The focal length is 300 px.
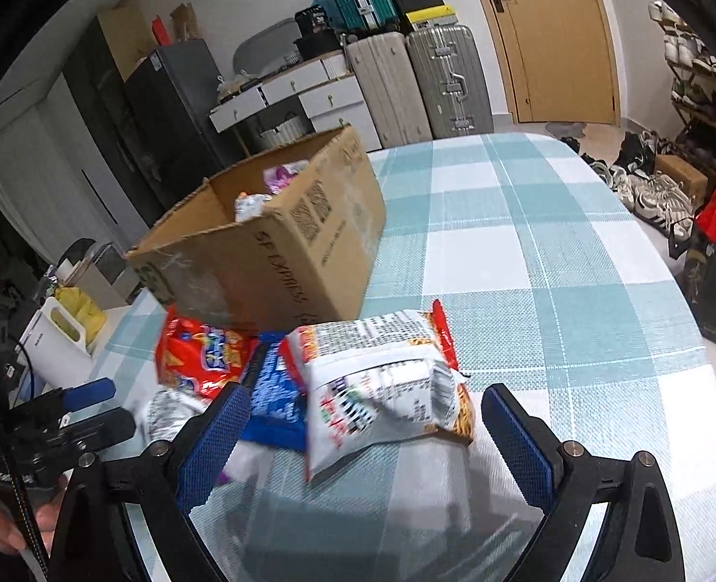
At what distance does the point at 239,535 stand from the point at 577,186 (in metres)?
0.397

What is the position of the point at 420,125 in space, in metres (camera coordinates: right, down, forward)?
(0.333, -0.907, 1.411)

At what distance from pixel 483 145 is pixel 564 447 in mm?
411

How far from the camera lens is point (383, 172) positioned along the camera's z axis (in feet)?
1.256

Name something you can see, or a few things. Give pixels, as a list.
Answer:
- white appliance [61,329]

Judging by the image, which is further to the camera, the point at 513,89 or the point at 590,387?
the point at 513,89

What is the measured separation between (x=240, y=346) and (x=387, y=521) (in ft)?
0.505

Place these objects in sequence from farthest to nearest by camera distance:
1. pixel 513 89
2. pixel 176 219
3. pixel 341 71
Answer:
pixel 513 89 > pixel 341 71 > pixel 176 219

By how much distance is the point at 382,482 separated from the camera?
12.2 cm

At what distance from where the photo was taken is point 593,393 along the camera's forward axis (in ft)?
0.357

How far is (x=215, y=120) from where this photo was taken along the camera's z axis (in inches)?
58.95

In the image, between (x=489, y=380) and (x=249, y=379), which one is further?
(x=249, y=379)

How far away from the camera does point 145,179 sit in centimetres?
188.4

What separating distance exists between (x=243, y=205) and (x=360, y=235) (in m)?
0.145

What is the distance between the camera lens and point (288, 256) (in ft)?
0.480

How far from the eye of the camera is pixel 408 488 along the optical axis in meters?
0.116

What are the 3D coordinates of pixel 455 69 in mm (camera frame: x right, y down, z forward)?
(475, -1113, 1118)

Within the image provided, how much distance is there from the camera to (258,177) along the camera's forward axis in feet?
0.957
